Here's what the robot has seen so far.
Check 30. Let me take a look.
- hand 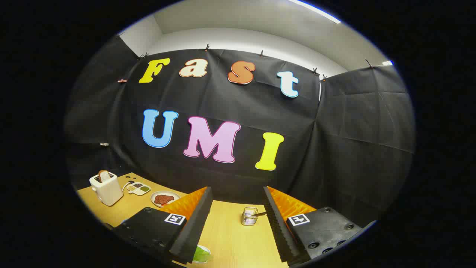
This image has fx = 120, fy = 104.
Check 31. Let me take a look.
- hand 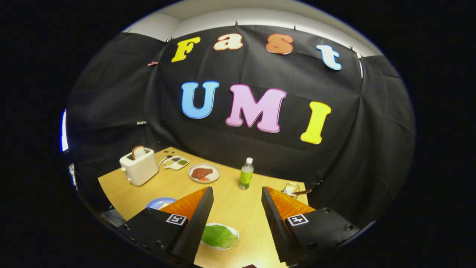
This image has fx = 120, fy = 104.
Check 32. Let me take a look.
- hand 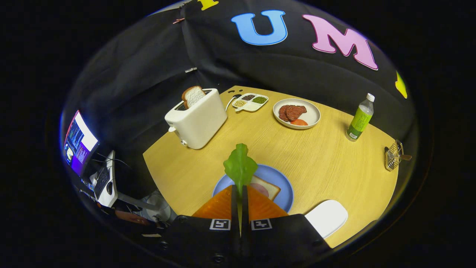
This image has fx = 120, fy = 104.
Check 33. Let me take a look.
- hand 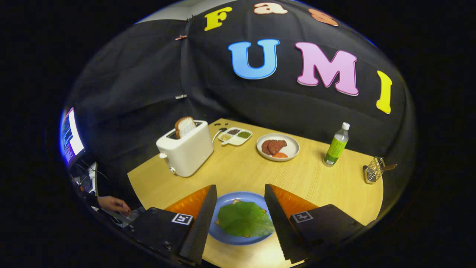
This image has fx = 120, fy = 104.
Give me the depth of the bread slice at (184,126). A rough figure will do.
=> 15 inches
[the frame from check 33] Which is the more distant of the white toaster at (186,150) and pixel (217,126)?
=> pixel (217,126)
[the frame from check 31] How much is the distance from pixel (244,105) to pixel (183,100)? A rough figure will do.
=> 20 inches
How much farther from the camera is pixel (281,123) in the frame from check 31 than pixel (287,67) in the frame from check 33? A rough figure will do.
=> 8 inches
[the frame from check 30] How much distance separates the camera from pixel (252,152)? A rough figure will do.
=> 31 inches
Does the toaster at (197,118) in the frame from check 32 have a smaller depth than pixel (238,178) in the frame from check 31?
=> yes
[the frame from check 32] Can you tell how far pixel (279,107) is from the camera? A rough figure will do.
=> 20 inches
